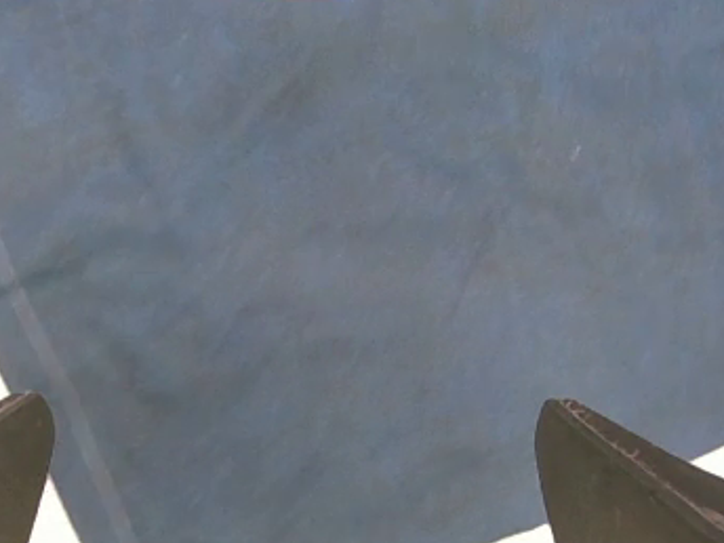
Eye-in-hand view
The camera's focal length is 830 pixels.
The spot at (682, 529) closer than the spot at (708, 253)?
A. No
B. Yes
B

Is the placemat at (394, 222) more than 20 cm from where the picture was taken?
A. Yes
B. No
A

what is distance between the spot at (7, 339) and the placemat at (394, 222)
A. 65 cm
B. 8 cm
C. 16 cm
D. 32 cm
C

